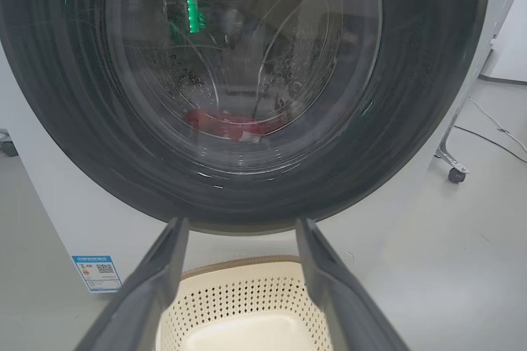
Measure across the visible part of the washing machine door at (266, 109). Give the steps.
Real size ~ 43.0 cm
Edges: (32, 109), (445, 109)
Size in pixels = 445 - 32 = 413 px
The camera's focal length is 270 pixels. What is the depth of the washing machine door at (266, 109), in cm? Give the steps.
Depth = focal length * real size / size in pixels = 270 * 43.0 / 413 = 28.1 cm
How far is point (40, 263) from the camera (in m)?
0.574
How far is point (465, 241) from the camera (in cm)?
71.8
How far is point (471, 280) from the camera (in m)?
0.609
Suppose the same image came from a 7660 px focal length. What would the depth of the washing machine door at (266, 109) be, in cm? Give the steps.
Depth = focal length * real size / size in pixels = 7660 * 43.0 / 413 = 797.5 cm
